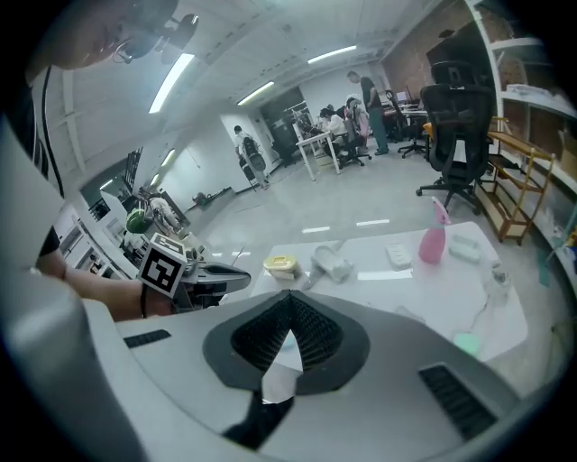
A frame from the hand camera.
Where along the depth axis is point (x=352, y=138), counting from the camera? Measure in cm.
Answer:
Estimated at 199.0 centimetres.
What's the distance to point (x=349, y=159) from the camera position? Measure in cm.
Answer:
Looks like 235.7 centimetres.
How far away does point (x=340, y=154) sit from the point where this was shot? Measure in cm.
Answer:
Point (x=340, y=154) sits about 230.4 centimetres away.
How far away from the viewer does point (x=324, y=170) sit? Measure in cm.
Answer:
The camera is 272.0 centimetres from point (x=324, y=170).
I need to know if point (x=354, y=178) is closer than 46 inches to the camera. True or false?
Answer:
false
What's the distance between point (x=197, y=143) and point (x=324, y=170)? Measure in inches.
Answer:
It's about 153.7 inches.
